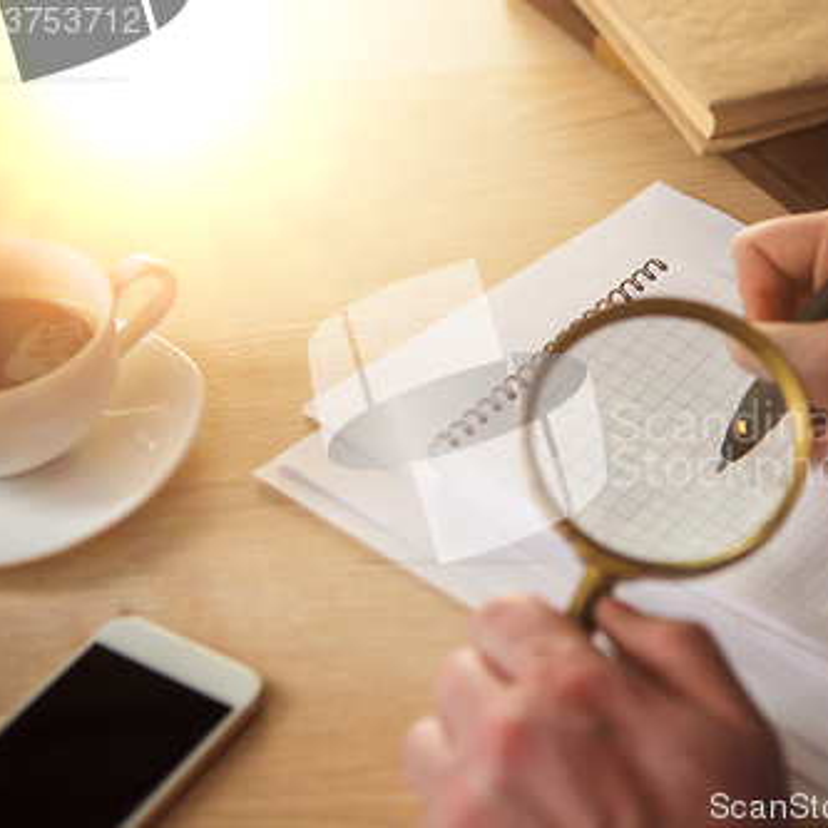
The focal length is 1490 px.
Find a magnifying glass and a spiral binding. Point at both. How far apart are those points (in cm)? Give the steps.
Magnifying glass: pixel (660, 443), depth ≈ 45.4 cm
Spiral binding: pixel (535, 359), depth ≈ 49.4 cm
Offset in the image plane ≈ 4.8 cm
Depth offset = 49.4 - 45.4 = 4.0 cm
Straight-line distance = sqrt(offset in the image plane^2 + depth offset^2) = sqrt(4.8^2 + 4.0^2) = 6.2 cm
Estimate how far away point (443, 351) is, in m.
0.499
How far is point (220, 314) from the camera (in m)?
0.530
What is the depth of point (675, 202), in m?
0.577
